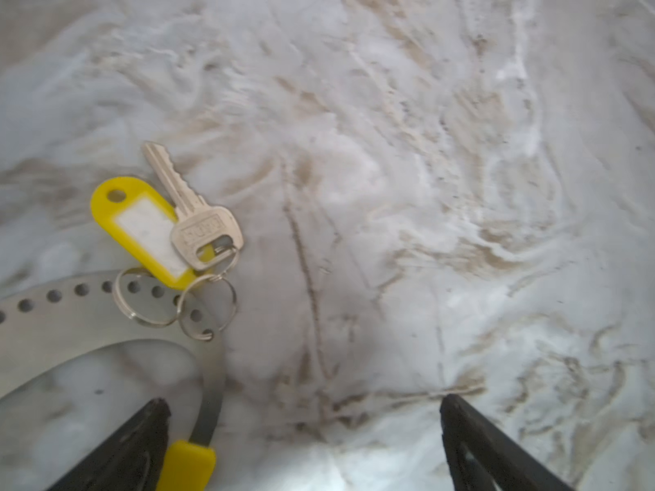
camera range gap the grey-veined marble table located at x=467, y=213 over the yellow oblong plastic tag located at x=144, y=229 ... 2.3 in.
camera range gap the surface at x=287, y=28 over the short yellow plastic sleeve located at x=187, y=465 ... 2.0 in.
camera range gap the surface at x=598, y=176 over the surface at x=207, y=376 ... 3.9 in.
farther from viewpoint the surface at x=620, y=335 vs the flat silvery key located at x=207, y=233 ... The surface at x=620, y=335.
depth at the surface at x=84, y=217 ... 3.7 in.
estimated depth of the surface at x=159, y=457 ... 3.1 in.
